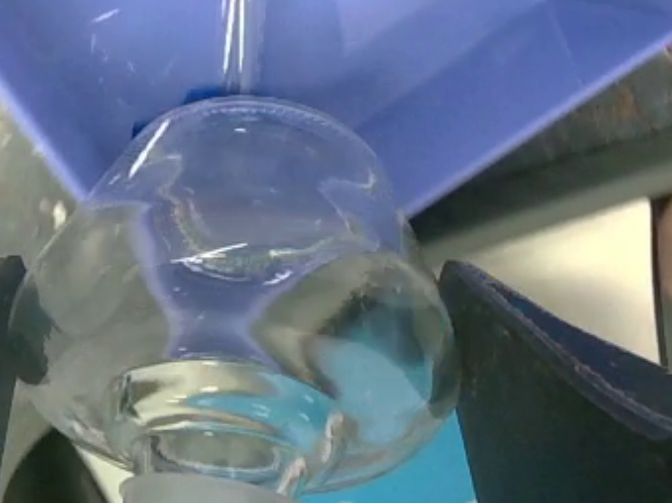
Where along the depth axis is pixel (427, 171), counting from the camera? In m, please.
0.225 m.
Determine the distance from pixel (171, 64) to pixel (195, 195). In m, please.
0.136 m.
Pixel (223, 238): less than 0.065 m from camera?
No.
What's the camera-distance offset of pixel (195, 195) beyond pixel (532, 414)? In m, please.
0.022 m.
